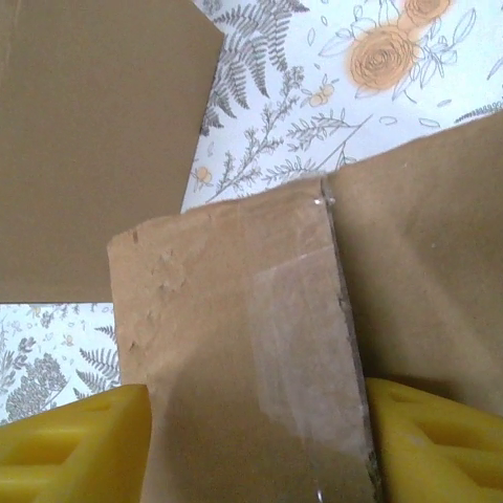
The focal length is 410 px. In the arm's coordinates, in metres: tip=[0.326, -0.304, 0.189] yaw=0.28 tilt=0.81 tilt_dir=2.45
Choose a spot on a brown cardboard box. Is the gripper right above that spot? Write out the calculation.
Brown cardboard box: at (12, 219)
Where the gripper would land: (250, 401)
Error right in the picture ≈ -0.168 m
Error up in the picture ≈ 0.077 m
Picture right, in the arm's axes = (cos(yaw), sin(yaw)) = (cos(0.28), sin(0.28)) = (0.961, 0.276)
Picture up, in the arm's axes = (-sin(yaw), cos(yaw)) = (-0.276, 0.961)
Move = error right * picture right + error up * picture up = -0.168 * (0.961, 0.276) + 0.077 * (-0.276, 0.961) = (-0.183, 0.028) m
New position = tip + move = (0.326, -0.304) + (-0.183, 0.028) = (0.143, -0.276) m
Distance to move = sqrt((-0.183)^2 + 0.028^2) = 0.185 m
Lined up (within 0.02 m)? 0.185 >= 0.02, so no
